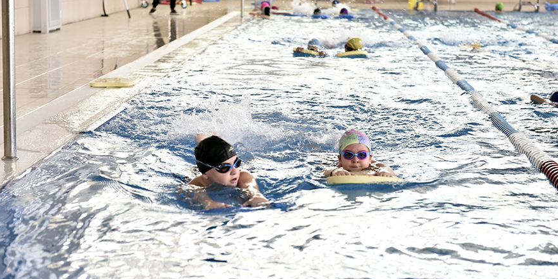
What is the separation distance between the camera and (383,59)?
835cm

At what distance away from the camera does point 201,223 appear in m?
2.71

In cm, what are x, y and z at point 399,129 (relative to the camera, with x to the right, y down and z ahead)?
(95, -8, 460)

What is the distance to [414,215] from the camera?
9.51 feet

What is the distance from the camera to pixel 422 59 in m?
8.56

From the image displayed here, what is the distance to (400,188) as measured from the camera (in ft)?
10.8

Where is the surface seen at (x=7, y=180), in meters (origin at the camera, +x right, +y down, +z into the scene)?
(-1.44, 0.21, 3.09)

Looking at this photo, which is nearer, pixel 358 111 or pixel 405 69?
pixel 358 111

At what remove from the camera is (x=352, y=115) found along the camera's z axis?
5.05 metres

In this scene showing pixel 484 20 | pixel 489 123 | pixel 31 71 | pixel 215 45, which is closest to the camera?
pixel 489 123

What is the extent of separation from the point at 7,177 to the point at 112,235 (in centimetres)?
94

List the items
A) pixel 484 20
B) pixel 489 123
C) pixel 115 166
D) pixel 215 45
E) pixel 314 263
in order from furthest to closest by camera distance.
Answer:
1. pixel 484 20
2. pixel 215 45
3. pixel 489 123
4. pixel 115 166
5. pixel 314 263

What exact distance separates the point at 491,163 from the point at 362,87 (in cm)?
266

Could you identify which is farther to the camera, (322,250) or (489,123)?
(489,123)

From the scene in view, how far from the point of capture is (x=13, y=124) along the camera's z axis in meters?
3.38

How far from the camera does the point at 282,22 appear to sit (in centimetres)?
1385

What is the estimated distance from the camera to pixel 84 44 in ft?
30.2

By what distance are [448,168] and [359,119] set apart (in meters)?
1.35

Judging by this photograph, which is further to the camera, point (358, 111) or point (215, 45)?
point (215, 45)

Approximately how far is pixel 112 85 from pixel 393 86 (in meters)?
2.97

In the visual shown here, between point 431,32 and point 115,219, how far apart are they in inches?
415

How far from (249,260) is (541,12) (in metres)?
17.8

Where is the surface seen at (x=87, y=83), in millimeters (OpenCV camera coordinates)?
(-1952, -570, 5959)
